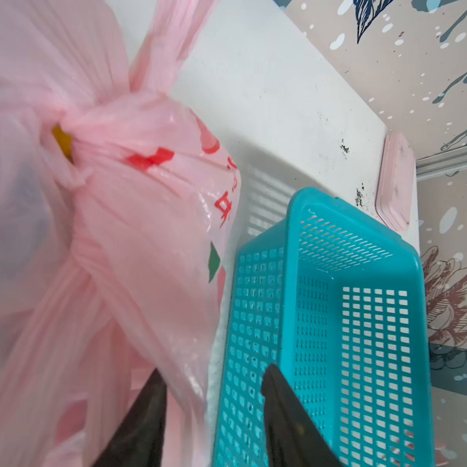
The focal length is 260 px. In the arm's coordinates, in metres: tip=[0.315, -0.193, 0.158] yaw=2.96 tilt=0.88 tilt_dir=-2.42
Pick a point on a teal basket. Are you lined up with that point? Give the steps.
Teal basket: pixel (329, 312)
Going straight down, the gripper lands at: (207, 377)
Offset right in the picture ≈ 0.313 m
Offset up in the picture ≈ -0.012 m (measured parallel to the ground, though from here the point appears above the landing spot)
Picture right, in the arm's axes = (cos(yaw), sin(yaw)) = (cos(2.96), sin(2.96)) = (-0.984, 0.181)
Picture up, in the arm's axes = (-sin(yaw), cos(yaw)) = (-0.181, -0.984)
Move = offset right * picture right + offset up * picture up = 0.313 * (-0.984, 0.181) + (-0.012) * (-0.181, -0.984) = (-0.306, 0.068) m
Target = tip + move = (0.315, -0.193) + (-0.306, 0.068) = (0.009, -0.125) m
Length of the move = sqrt((-0.306)^2 + 0.068^2) = 0.313 m
Lined up (within 0.02 m)? 0.313 >= 0.02, so no
